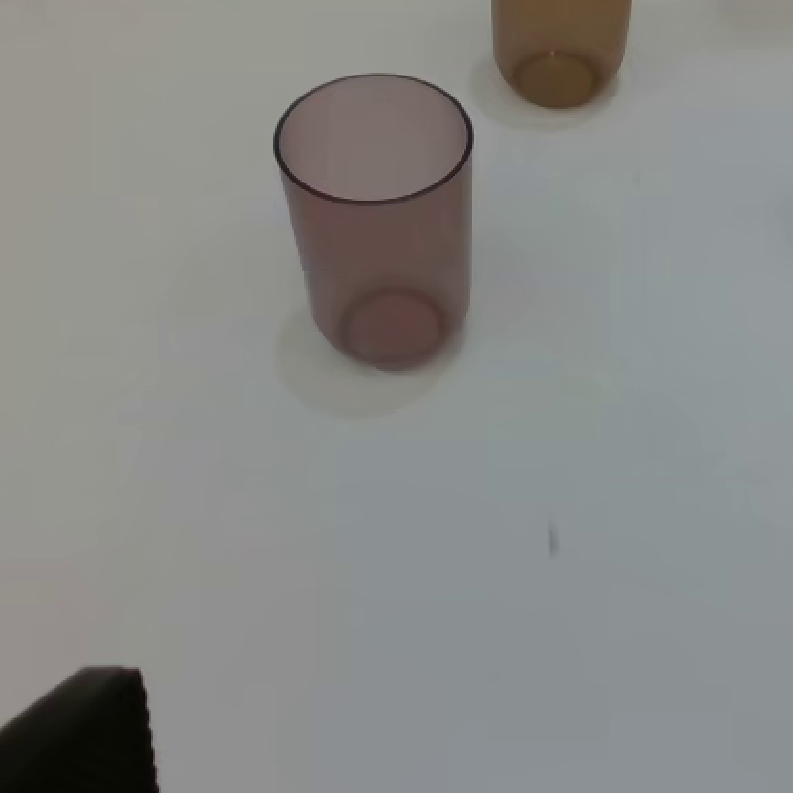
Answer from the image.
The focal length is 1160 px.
Longest side of the pinkish-mauve cup @ column 379, row 218 — how long?

4.1 inches

Before I do anything, I need to know how wide the pinkish-mauve cup @ column 379, row 218 is.

2.4 inches

